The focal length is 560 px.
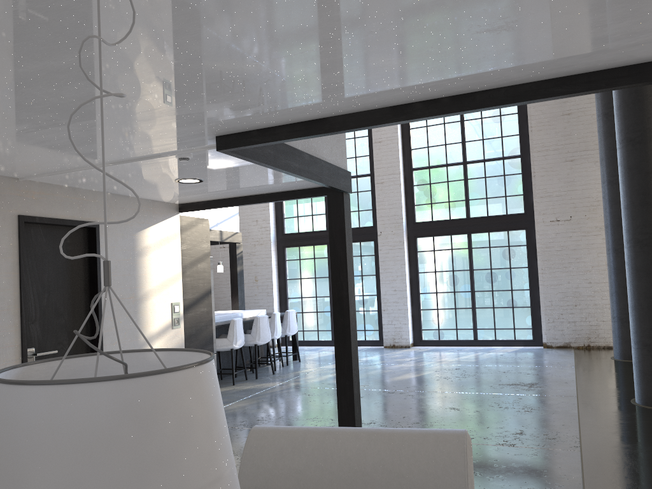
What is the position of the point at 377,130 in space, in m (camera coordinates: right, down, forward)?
(1.05, -2.51, 11.59)

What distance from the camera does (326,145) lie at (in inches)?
182

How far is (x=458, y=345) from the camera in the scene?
1110 cm

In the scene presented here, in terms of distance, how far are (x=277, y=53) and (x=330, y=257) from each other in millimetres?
2963

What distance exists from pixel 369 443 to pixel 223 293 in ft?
35.7

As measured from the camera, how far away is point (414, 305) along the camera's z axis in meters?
11.5

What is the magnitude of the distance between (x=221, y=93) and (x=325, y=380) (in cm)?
618

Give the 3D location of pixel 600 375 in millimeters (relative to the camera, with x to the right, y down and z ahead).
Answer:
(3627, 1612, 7454)

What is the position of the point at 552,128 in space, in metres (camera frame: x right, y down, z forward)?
(4.13, -2.27, 10.27)

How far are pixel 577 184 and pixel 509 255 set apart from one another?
1.77 m

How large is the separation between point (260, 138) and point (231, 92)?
62cm

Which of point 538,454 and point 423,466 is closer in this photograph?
point 423,466

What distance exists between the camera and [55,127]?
2858 millimetres

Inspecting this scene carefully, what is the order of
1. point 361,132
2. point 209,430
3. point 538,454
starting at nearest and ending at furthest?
point 209,430 → point 538,454 → point 361,132

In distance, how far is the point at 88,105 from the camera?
2542 millimetres

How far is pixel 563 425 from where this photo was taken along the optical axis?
5177 mm

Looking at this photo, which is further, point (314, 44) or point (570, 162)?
point (570, 162)

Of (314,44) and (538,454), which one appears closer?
(314,44)

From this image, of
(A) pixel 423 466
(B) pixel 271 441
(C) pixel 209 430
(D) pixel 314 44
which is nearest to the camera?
(C) pixel 209 430

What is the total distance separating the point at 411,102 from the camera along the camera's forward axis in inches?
108

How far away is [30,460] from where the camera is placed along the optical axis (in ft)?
2.38

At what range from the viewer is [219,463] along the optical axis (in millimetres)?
844

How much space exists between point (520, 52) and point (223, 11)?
115cm
